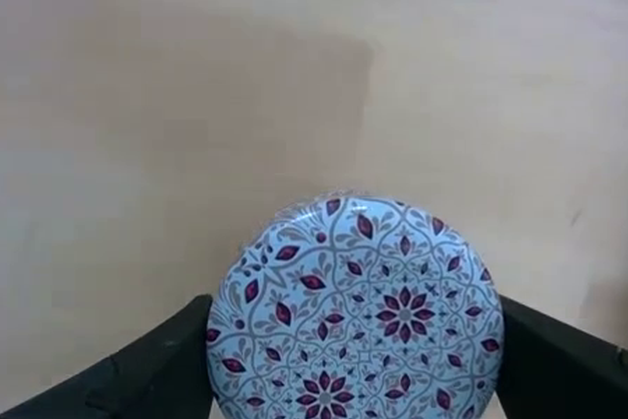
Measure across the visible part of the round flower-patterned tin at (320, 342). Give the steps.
Actual size: about 6.0 cm
Opposite edges: (207, 342), (503, 342)
Size in pixels = 503 - 207 = 296 px
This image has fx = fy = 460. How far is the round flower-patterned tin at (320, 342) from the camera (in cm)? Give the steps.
Depth = focal length * actual size / size in pixels = 460 * 6.0 / 296 = 9.3 cm
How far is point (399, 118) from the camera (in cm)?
11.9
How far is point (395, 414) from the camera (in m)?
0.094
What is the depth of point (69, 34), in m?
0.100
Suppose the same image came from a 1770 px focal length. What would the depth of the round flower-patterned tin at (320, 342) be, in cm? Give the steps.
Depth = focal length * actual size / size in pixels = 1770 * 6.0 / 296 = 35.9 cm
